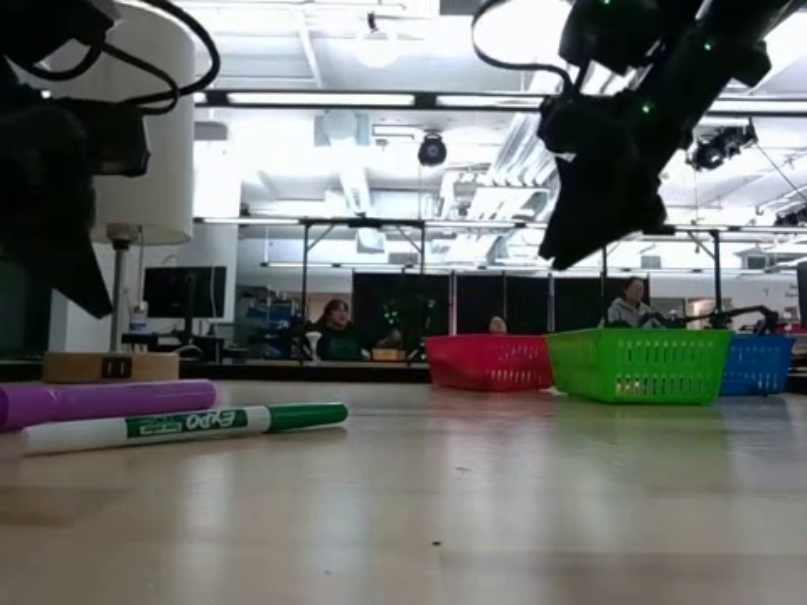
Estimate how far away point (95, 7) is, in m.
0.33
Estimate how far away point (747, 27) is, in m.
0.42
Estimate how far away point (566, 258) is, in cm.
47.9
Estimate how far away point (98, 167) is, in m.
0.39
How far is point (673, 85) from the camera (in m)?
0.41
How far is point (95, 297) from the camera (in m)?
0.35
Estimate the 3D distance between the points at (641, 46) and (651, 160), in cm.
9.5
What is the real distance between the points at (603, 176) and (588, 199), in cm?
2.7
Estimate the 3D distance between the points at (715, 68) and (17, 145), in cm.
45.4
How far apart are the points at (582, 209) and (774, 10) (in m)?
0.20
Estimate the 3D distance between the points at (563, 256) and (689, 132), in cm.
13.5
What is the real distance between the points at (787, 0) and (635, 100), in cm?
12.0
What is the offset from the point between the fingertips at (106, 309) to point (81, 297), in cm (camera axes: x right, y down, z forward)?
-1.0, -0.8, -1.2
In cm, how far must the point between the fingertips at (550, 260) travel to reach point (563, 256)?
1.9
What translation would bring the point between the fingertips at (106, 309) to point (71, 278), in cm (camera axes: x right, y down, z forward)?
-1.4, -1.9, -1.6
